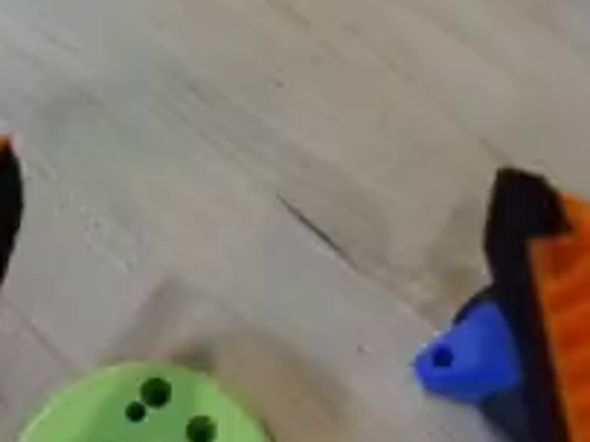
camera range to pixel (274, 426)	358 mm
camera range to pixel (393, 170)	385 mm
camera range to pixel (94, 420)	338 mm
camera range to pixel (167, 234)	377 mm
